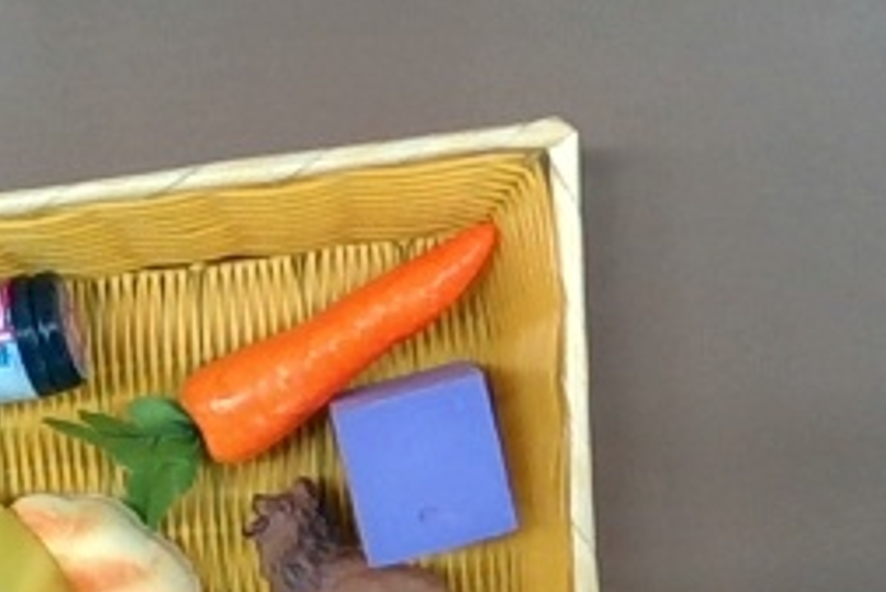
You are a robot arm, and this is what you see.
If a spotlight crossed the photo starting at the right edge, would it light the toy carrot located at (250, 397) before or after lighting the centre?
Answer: after
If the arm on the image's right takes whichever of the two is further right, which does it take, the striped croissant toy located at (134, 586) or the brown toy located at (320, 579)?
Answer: the brown toy
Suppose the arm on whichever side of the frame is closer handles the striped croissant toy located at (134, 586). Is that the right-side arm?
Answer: no
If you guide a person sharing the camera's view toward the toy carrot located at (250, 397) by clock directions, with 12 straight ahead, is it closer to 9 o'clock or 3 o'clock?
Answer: 9 o'clock
